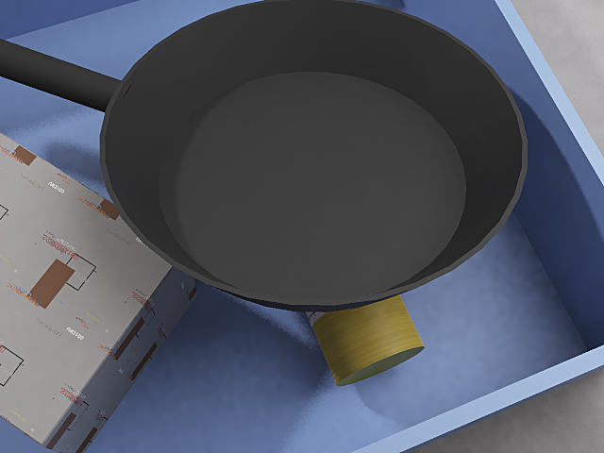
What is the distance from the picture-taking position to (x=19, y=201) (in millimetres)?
452

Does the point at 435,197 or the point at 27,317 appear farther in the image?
the point at 435,197

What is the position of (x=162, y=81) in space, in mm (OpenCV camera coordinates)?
(-87, -90, 490)

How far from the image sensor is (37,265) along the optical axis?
0.439 m

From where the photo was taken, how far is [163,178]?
47.4 centimetres

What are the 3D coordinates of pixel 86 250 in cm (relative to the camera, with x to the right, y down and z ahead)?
(-12.2, 1.4, 44.4)

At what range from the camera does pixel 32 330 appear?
42.5 centimetres

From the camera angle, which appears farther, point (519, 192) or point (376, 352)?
point (376, 352)

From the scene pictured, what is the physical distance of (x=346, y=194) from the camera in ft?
1.533

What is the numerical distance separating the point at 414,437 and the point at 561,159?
0.658 ft

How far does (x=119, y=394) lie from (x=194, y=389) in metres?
0.049

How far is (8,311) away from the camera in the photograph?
1.406ft

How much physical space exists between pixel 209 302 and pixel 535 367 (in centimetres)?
22.4

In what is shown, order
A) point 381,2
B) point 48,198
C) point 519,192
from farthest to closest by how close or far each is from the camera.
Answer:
point 381,2
point 48,198
point 519,192

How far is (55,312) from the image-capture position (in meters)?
0.430

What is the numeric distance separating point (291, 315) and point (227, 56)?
178 mm

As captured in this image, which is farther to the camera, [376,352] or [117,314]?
[376,352]

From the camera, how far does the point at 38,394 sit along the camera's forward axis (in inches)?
16.27

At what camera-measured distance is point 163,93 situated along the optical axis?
0.491 meters

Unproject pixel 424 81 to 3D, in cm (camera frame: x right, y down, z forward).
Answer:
(7.9, -9.4, 51.0)

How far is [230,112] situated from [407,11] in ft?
0.652

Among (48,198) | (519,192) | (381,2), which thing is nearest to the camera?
(519,192)

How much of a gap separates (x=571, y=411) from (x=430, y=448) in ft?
0.324
